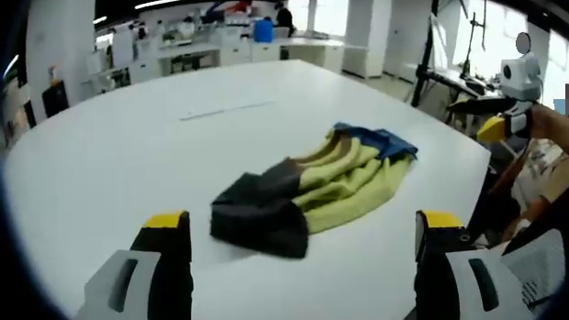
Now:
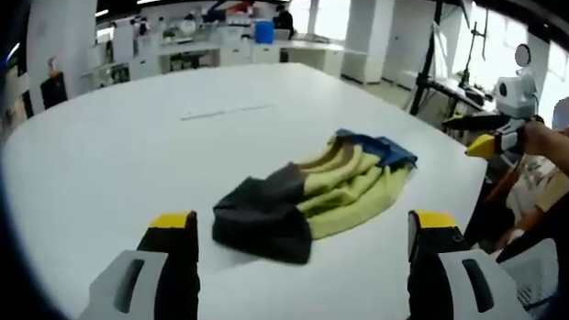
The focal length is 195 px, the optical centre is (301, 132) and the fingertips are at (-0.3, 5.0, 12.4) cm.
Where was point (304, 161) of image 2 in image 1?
[301, 156]
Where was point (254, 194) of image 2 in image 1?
[250, 189]
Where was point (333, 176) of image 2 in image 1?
[330, 169]
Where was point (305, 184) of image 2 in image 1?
[301, 178]
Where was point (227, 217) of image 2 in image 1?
[224, 212]
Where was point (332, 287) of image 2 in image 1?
[330, 282]
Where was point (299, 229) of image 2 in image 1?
[296, 223]
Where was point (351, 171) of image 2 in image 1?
[349, 164]
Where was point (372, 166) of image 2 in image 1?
[371, 158]
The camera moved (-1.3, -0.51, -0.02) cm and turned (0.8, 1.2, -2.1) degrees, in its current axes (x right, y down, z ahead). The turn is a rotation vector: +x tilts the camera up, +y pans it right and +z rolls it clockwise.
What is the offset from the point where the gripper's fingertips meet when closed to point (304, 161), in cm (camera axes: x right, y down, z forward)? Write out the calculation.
Match in image 1: (301, 156)
Lens distortion: small
Without the rotation = (301, 156) rotated by (-0.8, -1.2, 2.1) degrees = (296, 159)
Disparity in x = 296 - 304 = -8 px, too small to triangulate
Depth: about 35.1 cm
Right of the camera: about 0.4 cm
Down from the camera: about 5.4 cm
Offset = (right, down, depth) - fingertips = (0.4, 5.4, 35.1) - (-0.3, 5.0, 12.4) = (0.7, 0.4, 22.7) cm
Would the fingertips close on that exact spot? no
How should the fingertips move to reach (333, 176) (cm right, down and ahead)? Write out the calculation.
Match in image 1: (330, 169)
Lens distortion: small
Without the rotation = (330, 169) rotated by (-0.8, -1.2, 2.1) degrees = (324, 173)
Disparity in x = 324 - 333 = -9 px, too small to triangulate
Depth: about 27.8 cm
Right of the camera: about 4.6 cm
Down from the camera: about 6.5 cm
Offset = (right, down, depth) - fingertips = (4.6, 6.5, 27.8) - (-0.3, 5.0, 12.4) = (4.9, 1.5, 15.4) cm
Would the fingertips close on that exact spot? no
